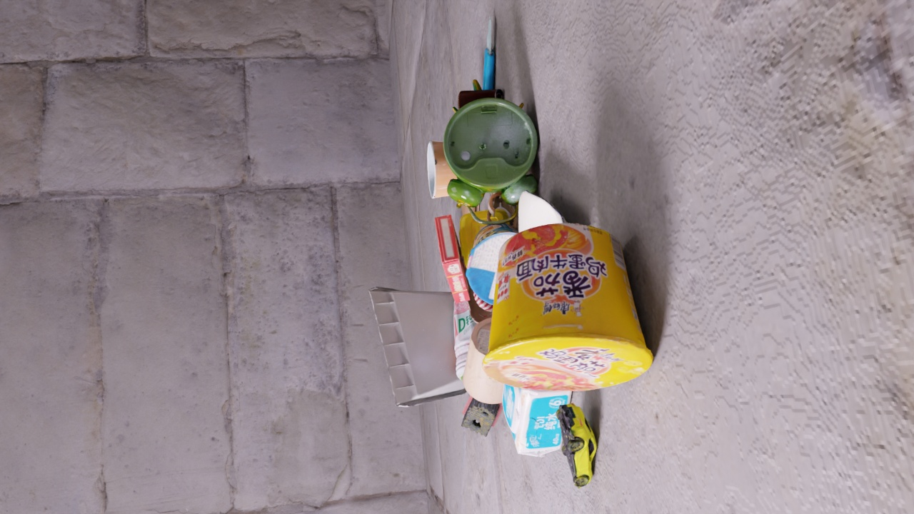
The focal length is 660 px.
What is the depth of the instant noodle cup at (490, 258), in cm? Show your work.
Opposite edges: (505, 224), (481, 300)
True size ≈ 10.6 cm
Size in pixels = sqrt((505 - 481)^2 + (300 - 224)^2) = 80 px
Depth = focal length * true size / size in pixels = 660 * 10.6 / 80 = 87.5 cm
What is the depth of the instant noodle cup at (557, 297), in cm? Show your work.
Opposite edges: (484, 357), (653, 356)
True size ≈ 14.4 cm
Size in pixels = sqrt((653 - 484)^2 + (357 - 356)^2) = 169 px
Depth = focal length * true size / size in pixels = 660 * 14.4 / 169 = 56.2 cm
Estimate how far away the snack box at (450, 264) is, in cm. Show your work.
Opposite edges: (441, 216), (461, 302)
True size ≈ 13.1 cm
Size in pixels = sqrt((461 - 441)^2 + (302 - 216)^2) = 88 px
Depth = focal length * true size / size in pixels = 660 * 13.1 / 88 = 98.2 cm
